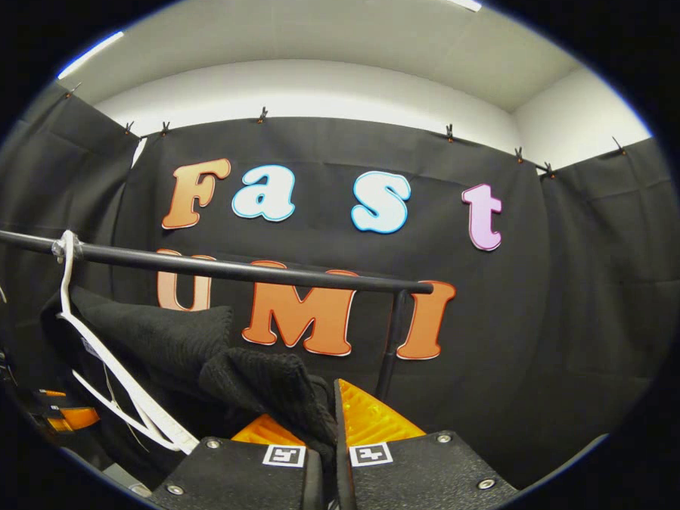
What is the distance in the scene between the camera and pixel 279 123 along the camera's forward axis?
926 millimetres

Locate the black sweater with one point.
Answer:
[259, 378]

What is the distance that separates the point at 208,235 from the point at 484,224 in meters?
1.064

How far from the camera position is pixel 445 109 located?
3.344 feet

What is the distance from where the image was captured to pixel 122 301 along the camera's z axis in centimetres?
78.0

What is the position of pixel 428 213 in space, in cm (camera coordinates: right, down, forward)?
(32.1, -17.0, 81.9)

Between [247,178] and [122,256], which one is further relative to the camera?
[247,178]

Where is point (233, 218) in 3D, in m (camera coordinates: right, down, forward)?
(-0.398, -0.161, 0.835)

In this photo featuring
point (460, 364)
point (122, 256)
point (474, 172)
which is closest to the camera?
point (122, 256)

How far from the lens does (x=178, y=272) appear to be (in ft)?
0.651

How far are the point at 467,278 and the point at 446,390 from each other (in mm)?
496

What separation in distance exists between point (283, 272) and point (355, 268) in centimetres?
54.9

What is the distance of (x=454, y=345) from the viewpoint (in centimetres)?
74.9

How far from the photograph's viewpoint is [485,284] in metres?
0.777

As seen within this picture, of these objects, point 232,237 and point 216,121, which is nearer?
point 232,237

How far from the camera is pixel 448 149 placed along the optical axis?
0.881 metres

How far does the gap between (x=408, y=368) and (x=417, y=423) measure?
31.0 cm

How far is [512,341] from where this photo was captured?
0.730 m
